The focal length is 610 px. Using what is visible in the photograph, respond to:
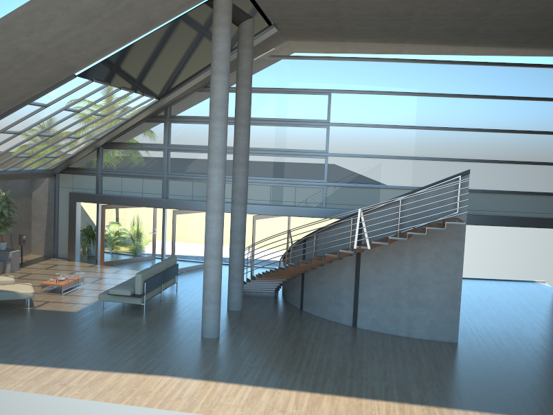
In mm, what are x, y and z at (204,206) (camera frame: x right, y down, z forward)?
(-2197, -31, 18464)

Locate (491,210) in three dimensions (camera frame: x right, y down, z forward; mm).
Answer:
(6342, 89, 18275)

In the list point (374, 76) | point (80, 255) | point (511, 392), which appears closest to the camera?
point (511, 392)

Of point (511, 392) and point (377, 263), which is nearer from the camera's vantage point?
point (511, 392)

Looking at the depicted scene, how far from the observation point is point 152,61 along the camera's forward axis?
45.2ft

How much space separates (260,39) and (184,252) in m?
7.02

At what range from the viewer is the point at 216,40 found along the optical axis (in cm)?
1190

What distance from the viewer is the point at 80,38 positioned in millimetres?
10821

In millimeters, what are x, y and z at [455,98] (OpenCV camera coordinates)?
(5209, -3182, 17993)

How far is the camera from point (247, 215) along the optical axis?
1494 inches

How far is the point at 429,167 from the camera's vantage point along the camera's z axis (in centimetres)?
1816

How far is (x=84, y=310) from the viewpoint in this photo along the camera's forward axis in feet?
45.7

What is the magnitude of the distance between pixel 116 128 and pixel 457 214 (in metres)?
10.8

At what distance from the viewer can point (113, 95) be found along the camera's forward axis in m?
14.9

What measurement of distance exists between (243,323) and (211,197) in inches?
125

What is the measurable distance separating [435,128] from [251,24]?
266 inches

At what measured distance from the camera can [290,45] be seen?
18.4 m

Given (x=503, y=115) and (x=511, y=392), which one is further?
(x=503, y=115)

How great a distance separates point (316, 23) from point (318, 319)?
288 inches

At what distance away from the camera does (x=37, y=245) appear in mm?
20737

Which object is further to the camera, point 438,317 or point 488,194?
point 488,194

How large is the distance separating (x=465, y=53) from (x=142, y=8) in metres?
11.6

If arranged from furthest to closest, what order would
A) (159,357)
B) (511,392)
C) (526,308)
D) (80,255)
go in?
(80,255)
(526,308)
(159,357)
(511,392)
